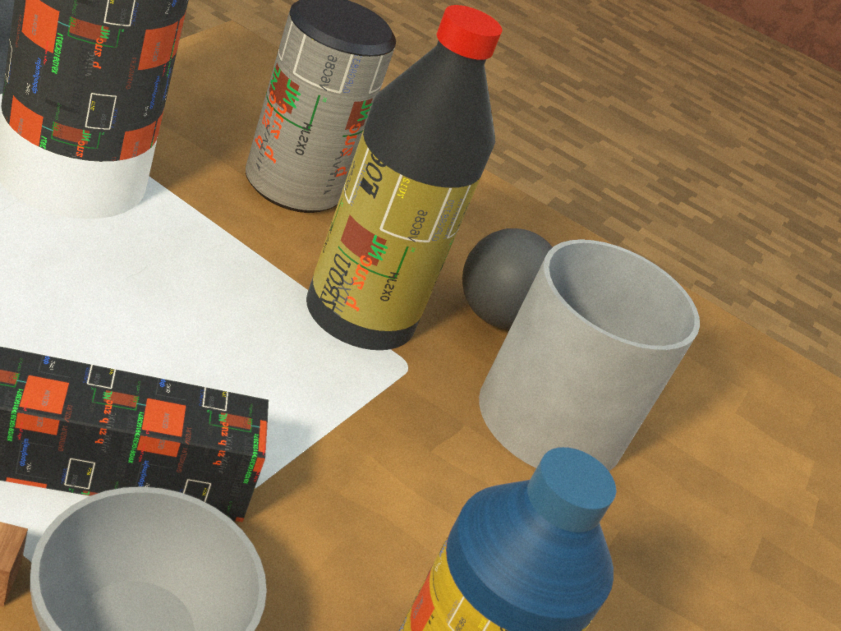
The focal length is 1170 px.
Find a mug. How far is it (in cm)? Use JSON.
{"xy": [581, 362], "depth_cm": 59.1}
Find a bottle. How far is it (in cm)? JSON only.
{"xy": [524, 554], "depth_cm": 42.9}
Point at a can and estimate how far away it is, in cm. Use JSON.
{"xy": [318, 103], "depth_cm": 69.5}
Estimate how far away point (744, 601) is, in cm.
60.8
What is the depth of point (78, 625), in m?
0.466
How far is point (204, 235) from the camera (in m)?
0.696
